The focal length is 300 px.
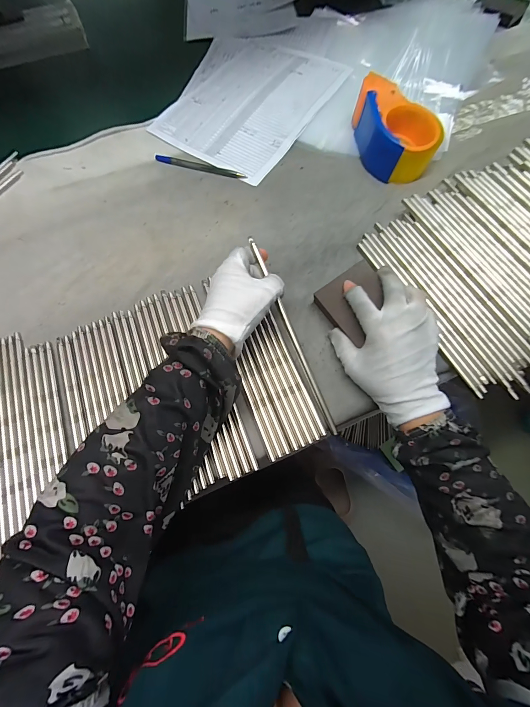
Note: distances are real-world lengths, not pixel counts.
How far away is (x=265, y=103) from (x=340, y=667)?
2.206 feet

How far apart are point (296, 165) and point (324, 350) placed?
11.53 inches

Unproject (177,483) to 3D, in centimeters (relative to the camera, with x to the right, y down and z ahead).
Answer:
(-7.5, 11.2, 26.1)

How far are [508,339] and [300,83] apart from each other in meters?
0.507

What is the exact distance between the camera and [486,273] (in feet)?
1.161

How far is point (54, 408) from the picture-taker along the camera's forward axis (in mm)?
326

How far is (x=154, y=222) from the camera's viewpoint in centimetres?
41.3

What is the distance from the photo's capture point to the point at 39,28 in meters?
0.541

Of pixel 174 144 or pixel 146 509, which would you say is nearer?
pixel 146 509

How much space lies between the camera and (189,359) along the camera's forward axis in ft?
0.808

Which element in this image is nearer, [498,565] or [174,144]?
[498,565]

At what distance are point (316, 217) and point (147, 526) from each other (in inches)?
15.70

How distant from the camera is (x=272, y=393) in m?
0.324

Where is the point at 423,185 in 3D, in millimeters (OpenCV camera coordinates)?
(224, -237, 430)

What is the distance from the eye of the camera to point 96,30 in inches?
22.99

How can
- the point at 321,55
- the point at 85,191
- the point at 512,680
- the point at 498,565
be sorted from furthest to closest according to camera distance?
the point at 321,55, the point at 85,191, the point at 498,565, the point at 512,680

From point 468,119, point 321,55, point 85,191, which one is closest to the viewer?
point 85,191

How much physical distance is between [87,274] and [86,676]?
0.383m

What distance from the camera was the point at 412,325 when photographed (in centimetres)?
29.0

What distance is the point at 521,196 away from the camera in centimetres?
37.3

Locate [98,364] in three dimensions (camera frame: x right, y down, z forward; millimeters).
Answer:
(-186, 13, 340)

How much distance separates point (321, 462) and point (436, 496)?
0.674 m

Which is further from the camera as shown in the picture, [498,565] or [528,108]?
[528,108]
